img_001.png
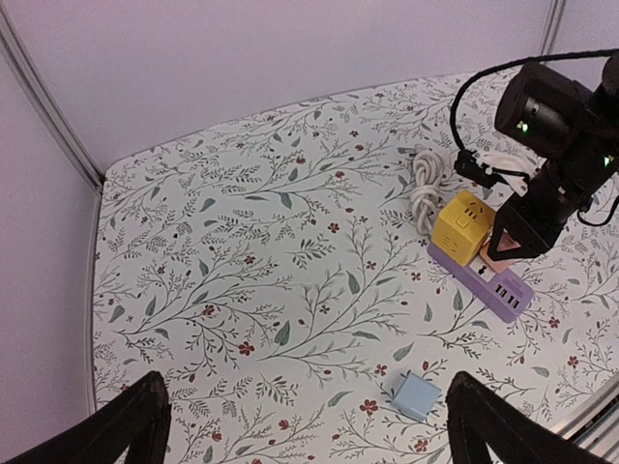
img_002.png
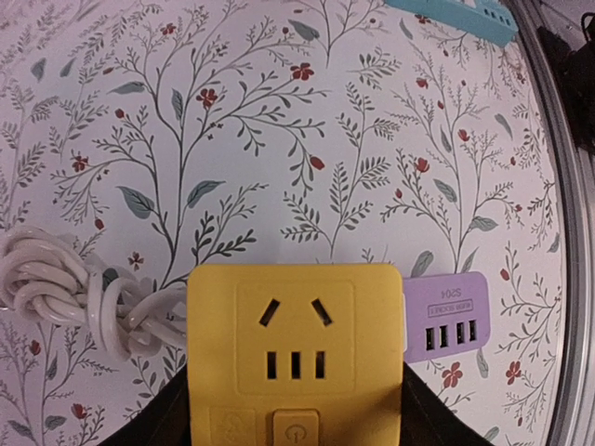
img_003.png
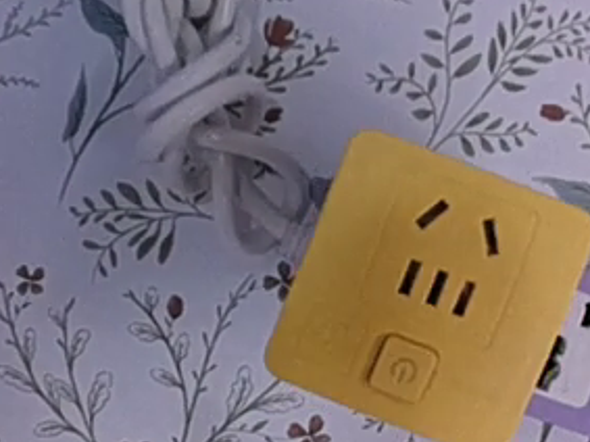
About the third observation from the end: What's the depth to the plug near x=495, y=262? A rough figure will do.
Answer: The depth is 361 mm.
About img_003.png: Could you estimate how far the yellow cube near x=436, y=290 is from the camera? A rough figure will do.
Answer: The camera is 151 mm from the yellow cube near x=436, y=290.
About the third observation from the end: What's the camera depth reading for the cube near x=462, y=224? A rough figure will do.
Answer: The depth is 351 mm.
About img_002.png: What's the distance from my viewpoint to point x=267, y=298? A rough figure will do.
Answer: It's 80 mm away.
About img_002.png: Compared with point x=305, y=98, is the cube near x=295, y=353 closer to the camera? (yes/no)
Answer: yes
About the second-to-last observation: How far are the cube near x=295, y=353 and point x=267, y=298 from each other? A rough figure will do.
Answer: Roughly 16 mm.
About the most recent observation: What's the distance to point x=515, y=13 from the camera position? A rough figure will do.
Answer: 244 mm.
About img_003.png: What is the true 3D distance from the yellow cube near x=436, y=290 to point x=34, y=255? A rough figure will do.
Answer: 160 mm
